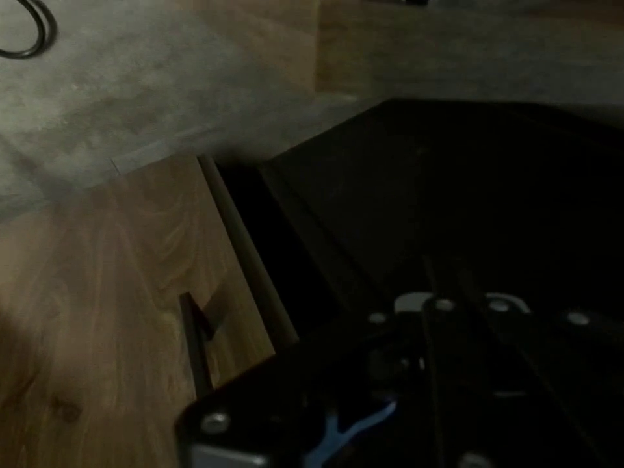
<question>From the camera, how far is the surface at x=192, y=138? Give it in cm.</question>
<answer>87.8 cm.</answer>
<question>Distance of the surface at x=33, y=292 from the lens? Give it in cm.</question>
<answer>It's about 57.9 cm away.</answer>
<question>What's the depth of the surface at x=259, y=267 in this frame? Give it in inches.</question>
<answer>19.1 in from the camera.</answer>
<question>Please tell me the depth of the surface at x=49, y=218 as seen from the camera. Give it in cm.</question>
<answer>I'd estimate 75.6 cm.</answer>
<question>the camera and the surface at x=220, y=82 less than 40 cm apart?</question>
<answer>no</answer>
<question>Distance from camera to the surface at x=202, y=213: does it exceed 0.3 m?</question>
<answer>yes</answer>
